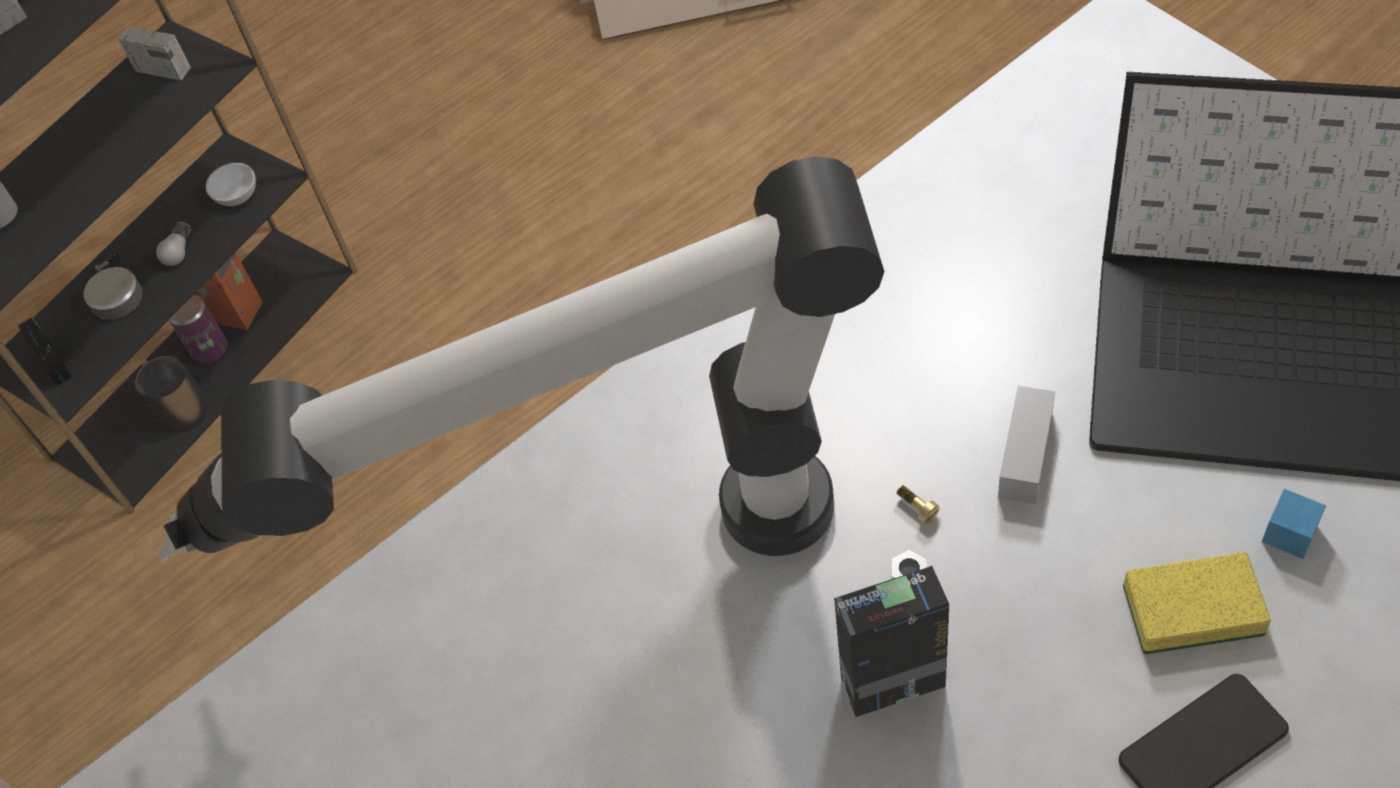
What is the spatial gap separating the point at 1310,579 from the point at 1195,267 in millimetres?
366

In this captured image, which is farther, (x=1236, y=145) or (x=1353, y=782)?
(x=1236, y=145)

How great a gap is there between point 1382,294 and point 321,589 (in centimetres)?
111.5

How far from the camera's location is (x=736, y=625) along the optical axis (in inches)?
60.87

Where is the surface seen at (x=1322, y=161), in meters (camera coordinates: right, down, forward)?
(0.615, -0.230, 1.605)

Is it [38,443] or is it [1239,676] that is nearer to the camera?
[1239,676]

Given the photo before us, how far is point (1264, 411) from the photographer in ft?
5.251

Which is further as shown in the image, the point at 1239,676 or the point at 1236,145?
the point at 1236,145

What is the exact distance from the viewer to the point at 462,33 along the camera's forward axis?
326.0cm

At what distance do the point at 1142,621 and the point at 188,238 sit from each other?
1.786m

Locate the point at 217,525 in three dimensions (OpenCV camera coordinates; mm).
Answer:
(-399, 109, 1345)

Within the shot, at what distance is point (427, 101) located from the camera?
316.4 centimetres

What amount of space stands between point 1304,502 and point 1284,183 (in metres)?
0.334

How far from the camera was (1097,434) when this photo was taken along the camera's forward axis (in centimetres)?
160.6

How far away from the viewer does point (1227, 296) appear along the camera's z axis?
1.680 m

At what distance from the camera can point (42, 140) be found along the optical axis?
246.2 cm

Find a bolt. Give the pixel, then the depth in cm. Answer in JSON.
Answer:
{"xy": [919, 504], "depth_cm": 157.8}

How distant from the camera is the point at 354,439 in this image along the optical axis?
126.1 centimetres

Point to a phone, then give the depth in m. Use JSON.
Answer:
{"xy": [1206, 739], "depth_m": 1.427}
